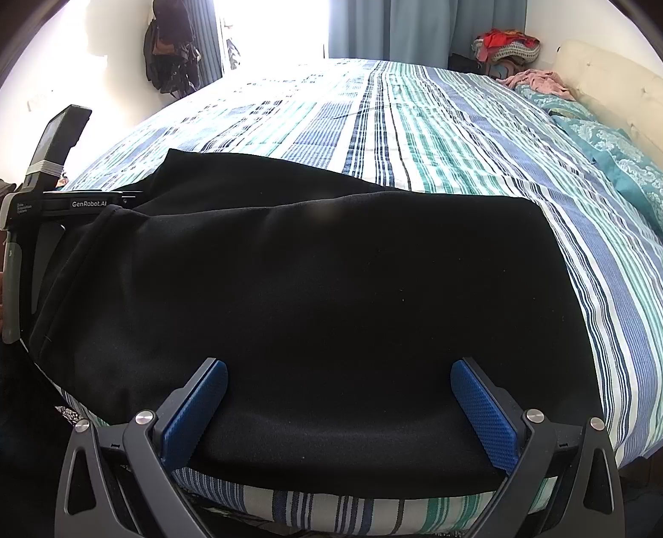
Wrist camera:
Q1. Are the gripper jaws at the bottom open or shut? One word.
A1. Open

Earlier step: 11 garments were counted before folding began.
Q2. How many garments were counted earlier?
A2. 11 garments

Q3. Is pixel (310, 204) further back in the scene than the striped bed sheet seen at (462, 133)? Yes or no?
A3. no

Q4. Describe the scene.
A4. A black cloth lies on a bed covered with a striped sheet in blue, green and white. Gripper jaws with blue pads are at the bottom of the view, and another gripper device is at the left. Behind the bed are blue-grey curtains, a bright opening, a hanging dark bag and a pile of clothes.

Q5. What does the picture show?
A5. A black cloth laid on a striped bed, seen from a gripper's camera.

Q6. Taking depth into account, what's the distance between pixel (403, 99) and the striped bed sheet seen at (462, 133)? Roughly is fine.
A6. about 230 millimetres

